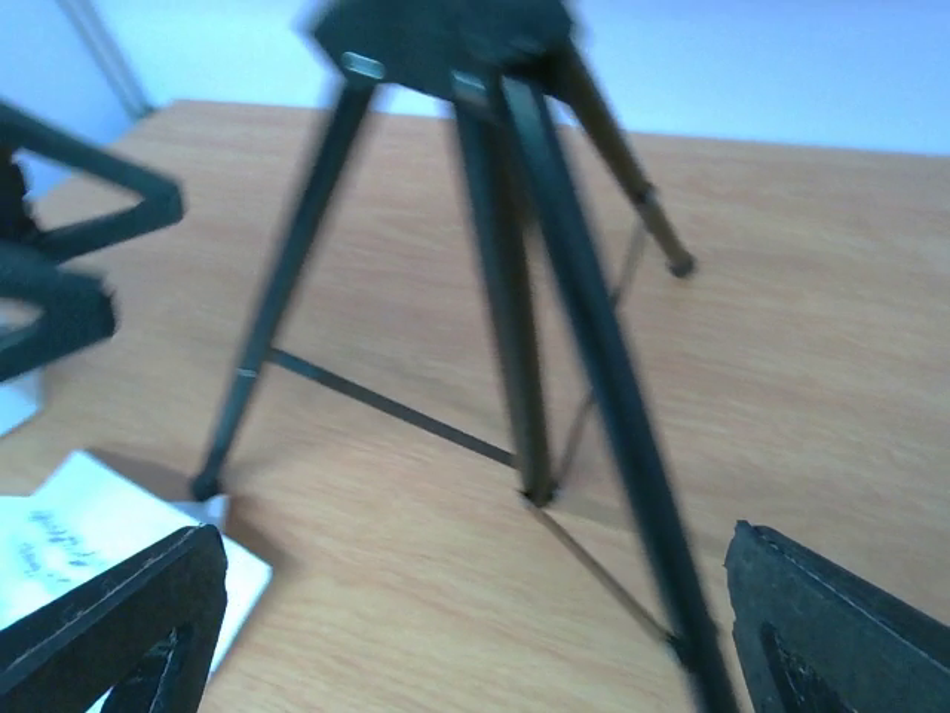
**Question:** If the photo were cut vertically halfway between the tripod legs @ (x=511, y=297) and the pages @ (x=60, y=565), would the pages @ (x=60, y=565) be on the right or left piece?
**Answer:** Left.

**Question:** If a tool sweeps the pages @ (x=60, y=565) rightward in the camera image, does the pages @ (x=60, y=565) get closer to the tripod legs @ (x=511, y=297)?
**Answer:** Yes.

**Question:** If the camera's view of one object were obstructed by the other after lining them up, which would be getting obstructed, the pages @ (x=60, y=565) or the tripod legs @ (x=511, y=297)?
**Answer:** The pages.

